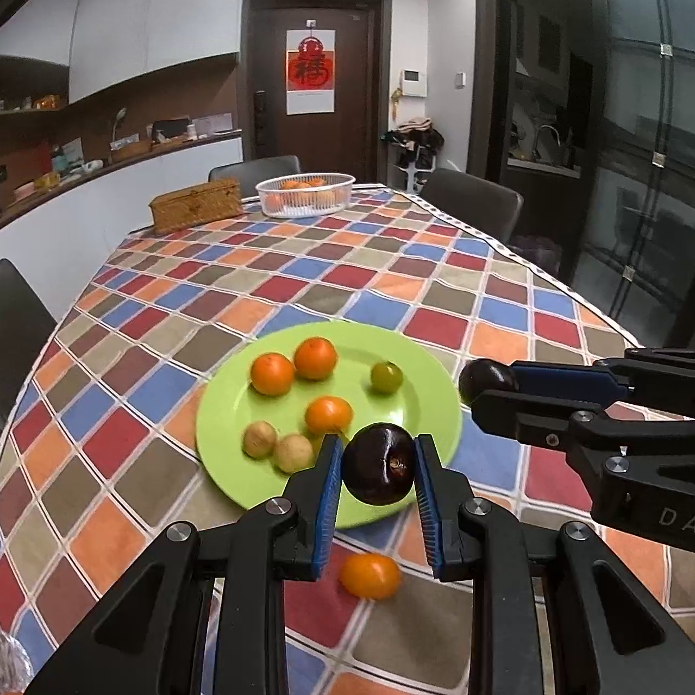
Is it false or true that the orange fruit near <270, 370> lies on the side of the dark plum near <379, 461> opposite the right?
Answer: true
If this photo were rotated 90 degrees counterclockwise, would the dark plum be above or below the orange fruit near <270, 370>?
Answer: above
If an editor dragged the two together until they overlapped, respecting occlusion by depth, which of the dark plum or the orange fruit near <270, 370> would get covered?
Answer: the orange fruit
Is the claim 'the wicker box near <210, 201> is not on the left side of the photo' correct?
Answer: no
